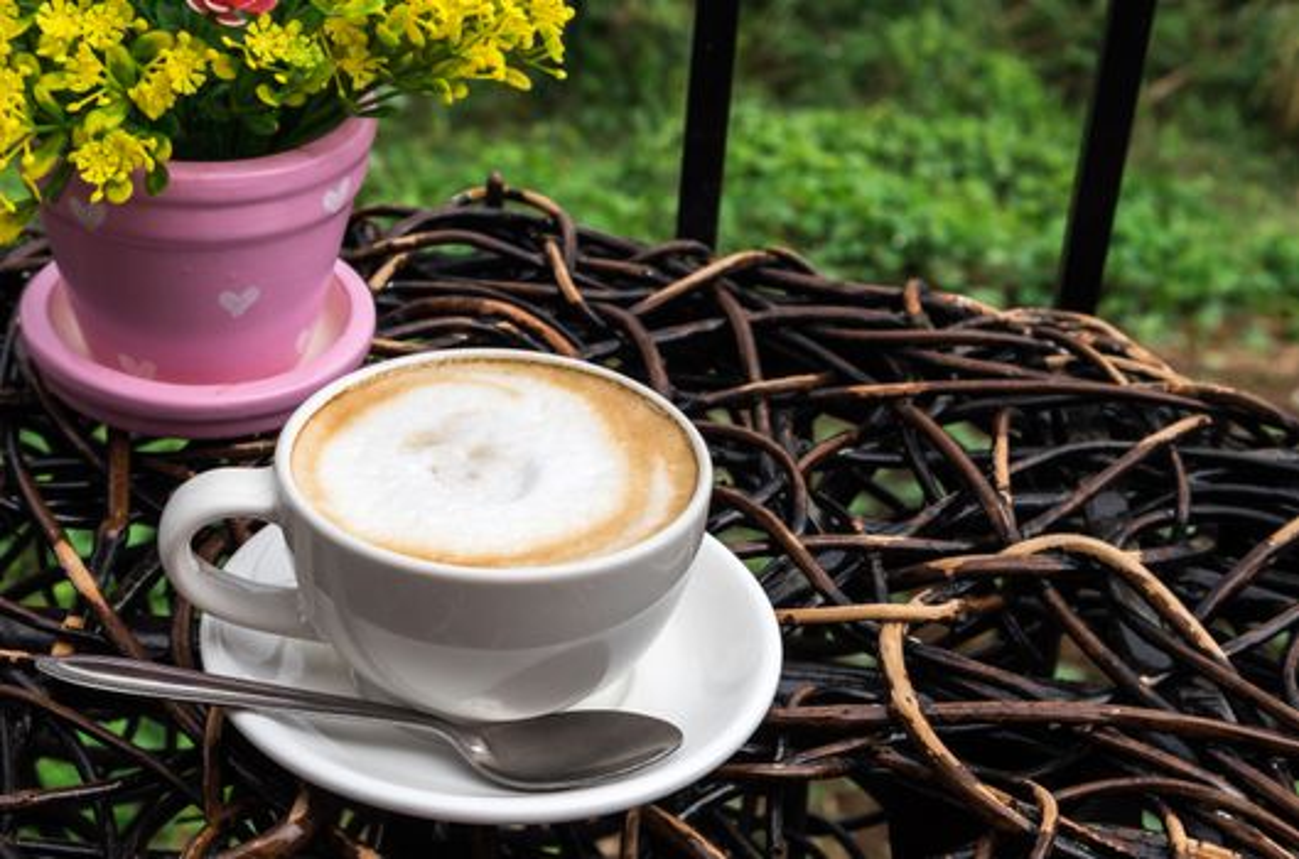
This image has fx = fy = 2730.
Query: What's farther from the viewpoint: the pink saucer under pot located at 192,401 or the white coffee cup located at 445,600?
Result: The pink saucer under pot.
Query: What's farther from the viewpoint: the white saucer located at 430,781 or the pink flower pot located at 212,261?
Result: The pink flower pot.
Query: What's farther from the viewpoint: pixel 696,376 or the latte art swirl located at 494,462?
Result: Pixel 696,376.
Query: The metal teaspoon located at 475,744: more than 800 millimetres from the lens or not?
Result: No.
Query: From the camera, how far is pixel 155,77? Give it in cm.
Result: 65.7 centimetres.
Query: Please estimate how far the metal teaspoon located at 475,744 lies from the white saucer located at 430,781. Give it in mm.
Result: 15 millimetres.
